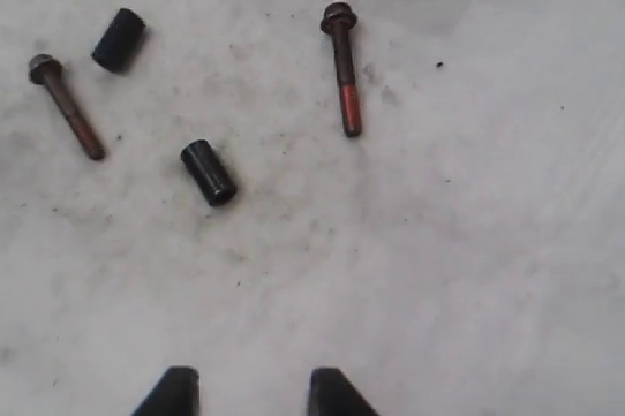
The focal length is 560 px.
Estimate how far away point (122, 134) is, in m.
0.334
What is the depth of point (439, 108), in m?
0.304
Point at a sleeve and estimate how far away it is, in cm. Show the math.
Pixel: (208, 172)
Edge pixels: (190, 144), (228, 202)
Size in the image = sqrt((228 - 190)**2 + (202 - 144)**2) = 69 px
Physical size ~ 3.8 cm
Depth = focal length * physical size / size in the image = 560 * 3.8 / 69 = 30.8 cm
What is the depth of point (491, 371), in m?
0.268
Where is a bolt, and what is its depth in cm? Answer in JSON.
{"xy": [345, 69], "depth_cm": 30.9}
